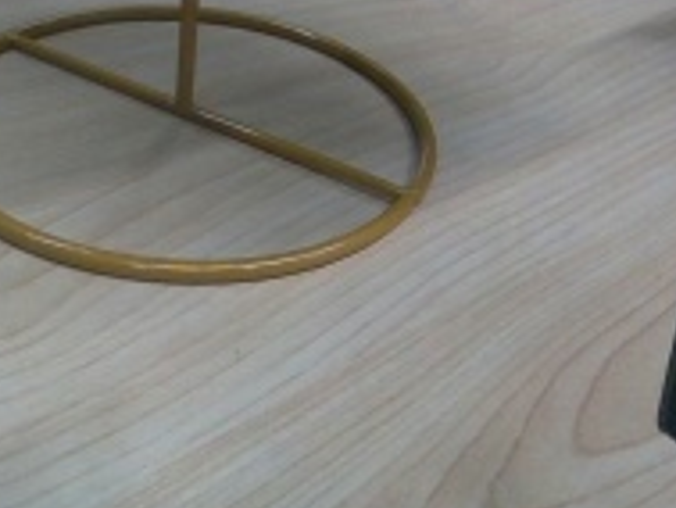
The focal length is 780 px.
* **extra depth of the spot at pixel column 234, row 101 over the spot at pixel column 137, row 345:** 0.090 meters
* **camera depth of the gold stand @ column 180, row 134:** 0.239 meters
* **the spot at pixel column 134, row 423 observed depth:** 0.153 meters
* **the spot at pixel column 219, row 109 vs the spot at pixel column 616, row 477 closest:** the spot at pixel column 616, row 477
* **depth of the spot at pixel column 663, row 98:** 0.316 meters
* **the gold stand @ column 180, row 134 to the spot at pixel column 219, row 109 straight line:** 0.022 meters
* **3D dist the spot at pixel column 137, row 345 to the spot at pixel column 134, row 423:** 0.022 meters
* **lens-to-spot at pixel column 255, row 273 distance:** 0.193 meters
